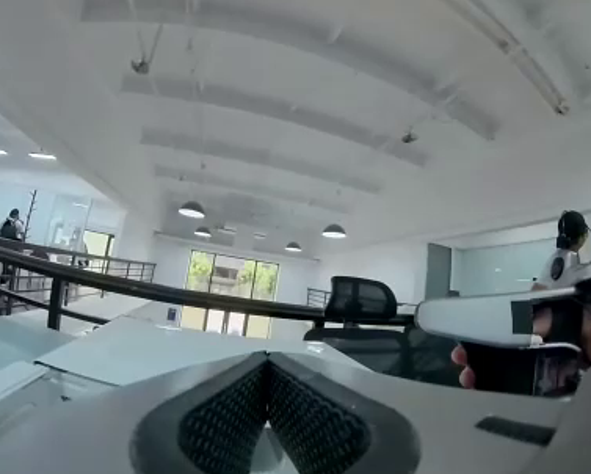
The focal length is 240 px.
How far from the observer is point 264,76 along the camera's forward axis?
283.3cm

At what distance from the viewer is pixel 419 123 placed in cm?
324.0

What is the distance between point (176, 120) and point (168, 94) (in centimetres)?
68.5

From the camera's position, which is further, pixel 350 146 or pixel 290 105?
pixel 350 146

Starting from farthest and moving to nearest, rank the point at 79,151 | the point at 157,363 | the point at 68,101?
the point at 79,151 → the point at 68,101 → the point at 157,363

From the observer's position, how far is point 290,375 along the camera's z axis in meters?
0.087

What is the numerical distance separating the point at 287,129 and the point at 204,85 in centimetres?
151.2

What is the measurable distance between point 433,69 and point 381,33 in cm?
81.1

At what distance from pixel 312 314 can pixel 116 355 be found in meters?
1.023

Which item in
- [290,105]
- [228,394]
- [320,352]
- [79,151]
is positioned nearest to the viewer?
[228,394]

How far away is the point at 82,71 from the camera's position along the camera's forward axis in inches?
74.08

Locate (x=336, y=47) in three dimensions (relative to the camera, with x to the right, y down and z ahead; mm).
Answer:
(494, -2077, 2216)

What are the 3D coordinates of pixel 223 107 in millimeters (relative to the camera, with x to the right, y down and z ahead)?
(-1052, -1969, 3208)

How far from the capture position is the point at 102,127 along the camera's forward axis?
8.939 ft

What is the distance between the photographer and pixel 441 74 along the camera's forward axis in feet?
7.740

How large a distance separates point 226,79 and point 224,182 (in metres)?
2.688

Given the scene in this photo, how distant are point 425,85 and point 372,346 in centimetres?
322.5

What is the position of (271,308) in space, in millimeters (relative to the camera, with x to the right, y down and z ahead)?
(-114, 359, 1152)

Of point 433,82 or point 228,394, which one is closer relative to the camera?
point 228,394

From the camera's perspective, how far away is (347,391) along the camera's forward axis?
7.3cm

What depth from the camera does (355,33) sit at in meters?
2.067

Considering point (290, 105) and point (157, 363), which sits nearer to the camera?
point (157, 363)

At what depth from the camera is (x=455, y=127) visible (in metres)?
3.142
